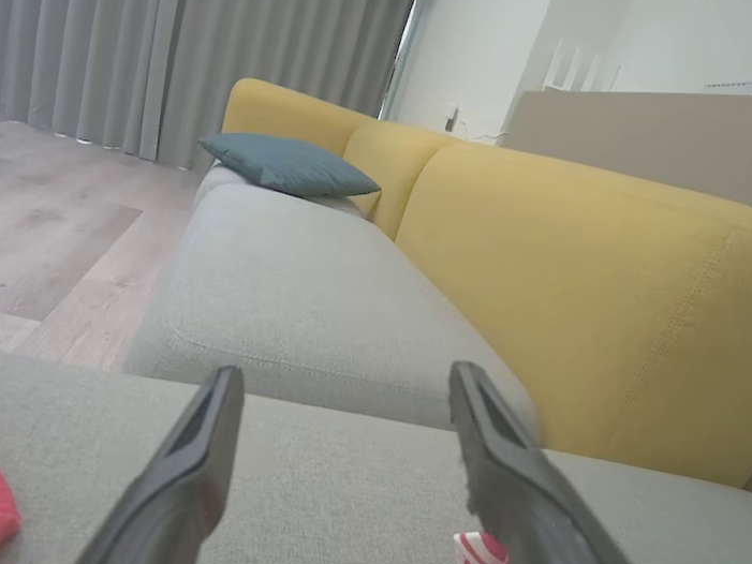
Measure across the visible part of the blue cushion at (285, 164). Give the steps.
Physical size: about 63.9 cm
Opposite edges: (199, 141), (379, 190)
Size in the image = sqrt((379 - 199)^2 + (190 - 141)^2) = 187 px
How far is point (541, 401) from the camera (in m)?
0.807
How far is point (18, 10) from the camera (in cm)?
299.8
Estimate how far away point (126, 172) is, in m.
2.859
